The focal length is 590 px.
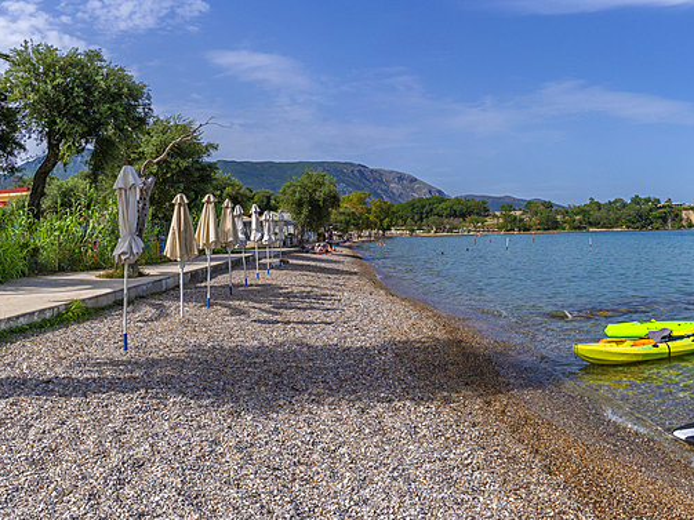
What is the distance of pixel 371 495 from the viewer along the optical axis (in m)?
4.32

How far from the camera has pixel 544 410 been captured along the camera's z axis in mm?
7184

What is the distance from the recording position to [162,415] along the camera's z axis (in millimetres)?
5818

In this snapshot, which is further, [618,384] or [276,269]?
[276,269]

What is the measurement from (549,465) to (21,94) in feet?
69.0

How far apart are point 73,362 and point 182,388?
1.73 meters

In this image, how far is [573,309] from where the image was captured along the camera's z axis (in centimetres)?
1602

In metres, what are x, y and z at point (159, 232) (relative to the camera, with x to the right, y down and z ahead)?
(-7.01, -1.06, 24.20)

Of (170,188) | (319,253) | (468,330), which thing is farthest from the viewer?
(319,253)

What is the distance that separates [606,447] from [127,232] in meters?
7.77

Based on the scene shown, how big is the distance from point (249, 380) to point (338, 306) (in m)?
7.12

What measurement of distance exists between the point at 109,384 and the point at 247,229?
1328 inches

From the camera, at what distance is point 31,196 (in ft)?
71.6

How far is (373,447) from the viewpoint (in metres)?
5.27

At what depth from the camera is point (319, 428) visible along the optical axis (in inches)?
224

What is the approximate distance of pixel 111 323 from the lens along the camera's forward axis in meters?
10.4

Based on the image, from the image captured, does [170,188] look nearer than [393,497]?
No

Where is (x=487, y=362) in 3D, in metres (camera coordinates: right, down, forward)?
(2.42, 1.74, 9.78)

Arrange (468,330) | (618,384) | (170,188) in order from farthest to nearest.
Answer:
(170,188)
(468,330)
(618,384)

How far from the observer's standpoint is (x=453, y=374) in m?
8.49

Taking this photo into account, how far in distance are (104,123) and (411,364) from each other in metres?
17.1

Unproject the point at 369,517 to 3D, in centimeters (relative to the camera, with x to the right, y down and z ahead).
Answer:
(17, 174, 401)
